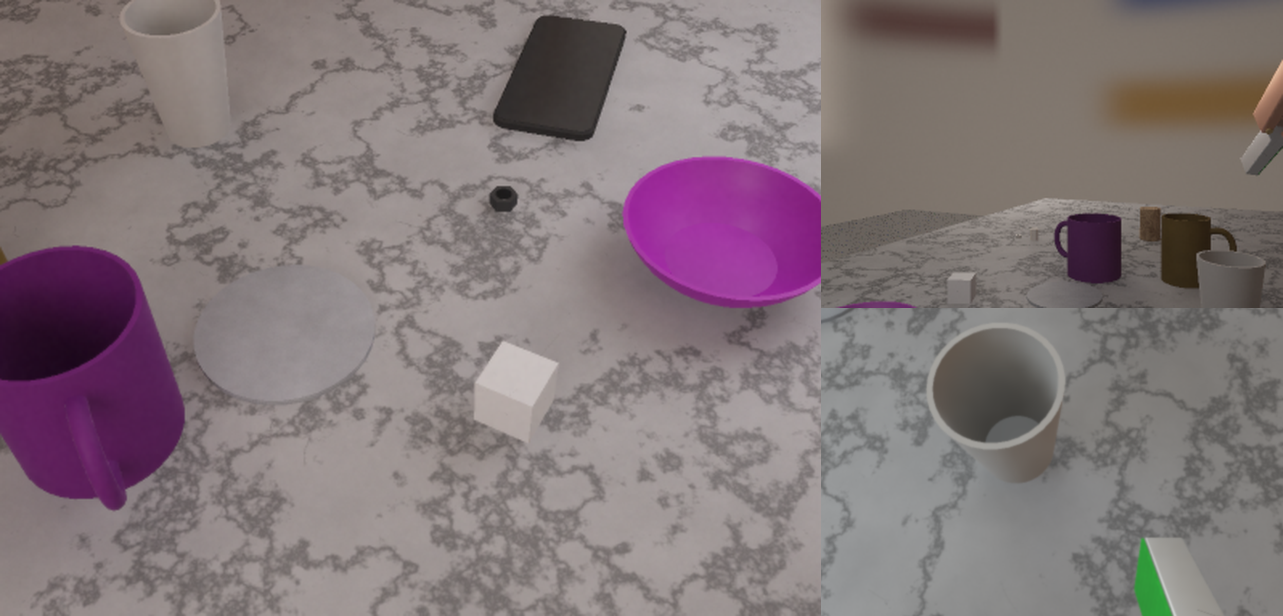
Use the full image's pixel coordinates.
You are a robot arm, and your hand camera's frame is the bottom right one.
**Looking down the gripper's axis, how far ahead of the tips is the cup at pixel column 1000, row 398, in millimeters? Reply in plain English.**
The remaining forward travel before the fingers are even with the cup at pixel column 1000, row 398 is 193 mm.

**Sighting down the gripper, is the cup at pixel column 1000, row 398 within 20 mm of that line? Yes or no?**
no

